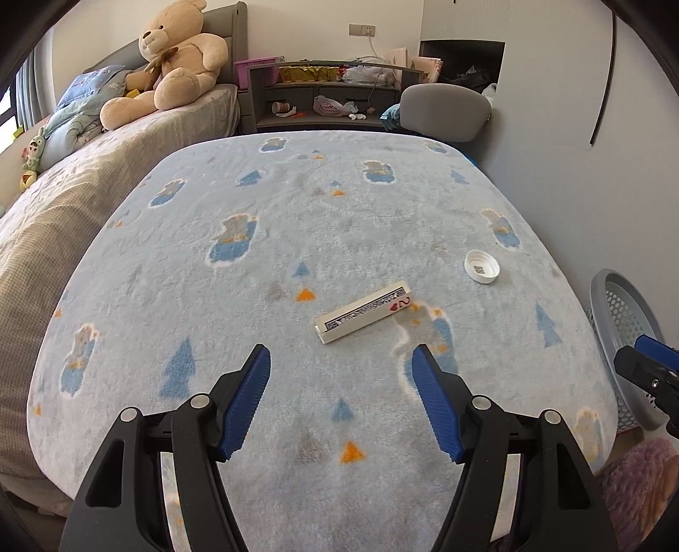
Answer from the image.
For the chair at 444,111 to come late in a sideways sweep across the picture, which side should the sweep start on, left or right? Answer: left
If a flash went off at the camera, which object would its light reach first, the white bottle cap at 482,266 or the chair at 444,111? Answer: the white bottle cap
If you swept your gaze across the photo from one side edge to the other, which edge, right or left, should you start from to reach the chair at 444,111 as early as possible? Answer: right
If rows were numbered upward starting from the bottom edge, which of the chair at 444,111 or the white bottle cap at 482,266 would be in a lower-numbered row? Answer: the white bottle cap
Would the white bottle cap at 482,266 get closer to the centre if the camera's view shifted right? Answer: yes
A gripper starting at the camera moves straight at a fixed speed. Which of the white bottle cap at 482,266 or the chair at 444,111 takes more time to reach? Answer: the chair
